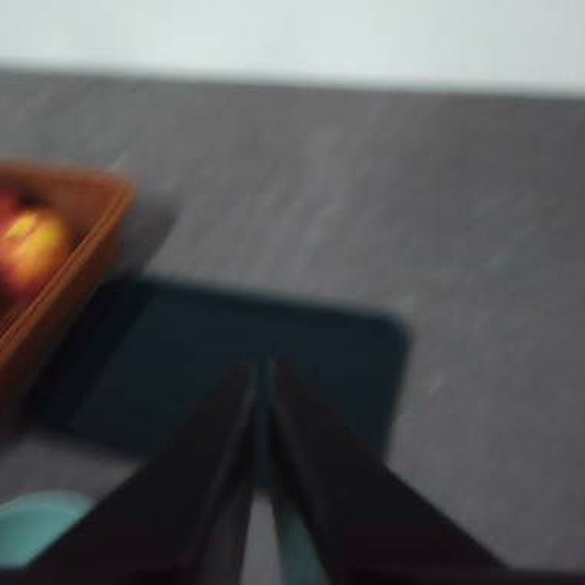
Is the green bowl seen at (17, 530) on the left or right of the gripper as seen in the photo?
Left.
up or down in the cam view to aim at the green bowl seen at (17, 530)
Down.
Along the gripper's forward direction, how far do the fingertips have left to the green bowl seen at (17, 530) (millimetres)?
203 mm.
